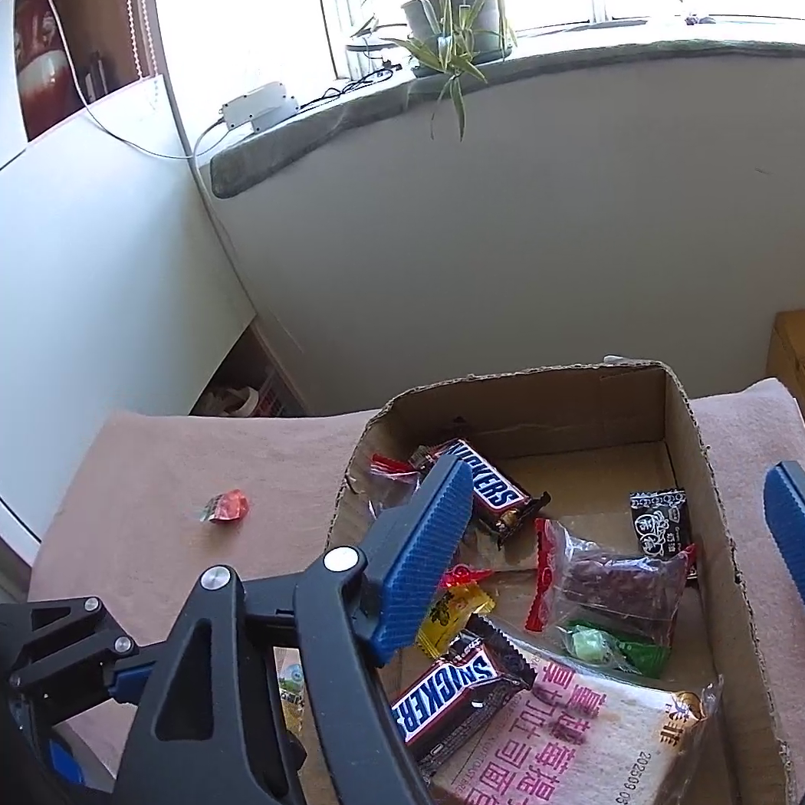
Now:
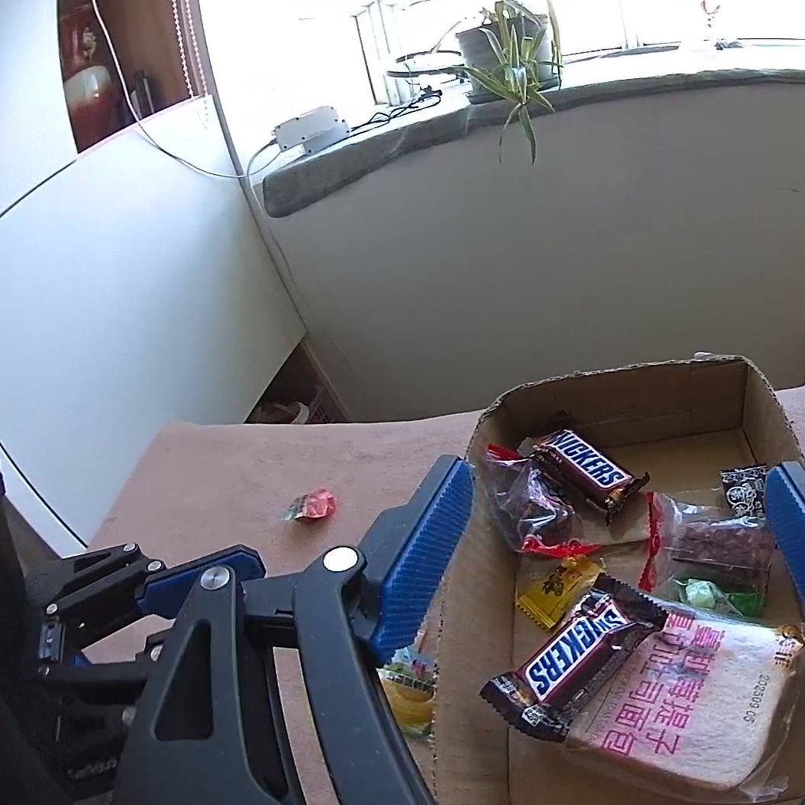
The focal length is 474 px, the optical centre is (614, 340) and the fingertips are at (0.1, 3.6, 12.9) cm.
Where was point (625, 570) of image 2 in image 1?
[518, 601]
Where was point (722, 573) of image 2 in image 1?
[616, 621]
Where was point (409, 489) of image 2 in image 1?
[317, 492]
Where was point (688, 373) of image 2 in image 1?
[597, 379]
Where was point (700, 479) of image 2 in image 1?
[609, 502]
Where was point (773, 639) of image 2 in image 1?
[664, 707]
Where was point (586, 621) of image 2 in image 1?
[448, 669]
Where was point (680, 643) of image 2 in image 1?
[556, 702]
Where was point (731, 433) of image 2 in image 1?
[651, 447]
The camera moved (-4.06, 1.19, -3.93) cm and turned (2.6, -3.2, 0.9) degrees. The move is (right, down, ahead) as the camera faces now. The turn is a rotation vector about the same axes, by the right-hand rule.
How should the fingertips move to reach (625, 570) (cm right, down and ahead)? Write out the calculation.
Same point in image 1: (518, 601)
Lens distortion: too large to triangulate
Depth: about 24.4 cm
Right of the camera: about 0.6 cm
Down from the camera: about 12.9 cm
From the fingertips = (right, down, depth) - fingertips = (0.6, 12.9, 24.4) - (0.1, 3.6, 12.9) = (0.5, 9.3, 11.5) cm
Between the fingers? no
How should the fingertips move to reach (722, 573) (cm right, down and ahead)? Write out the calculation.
Same point in image 1: (616, 621)
Lens distortion: too large to triangulate
Depth: about 20.7 cm
Right of the camera: about 5.3 cm
Down from the camera: about 11.4 cm
From the fingertips = (right, down, depth) - fingertips = (5.3, 11.4, 20.7) - (0.1, 3.6, 12.9) = (5.2, 7.8, 7.8) cm
Between the fingers? no
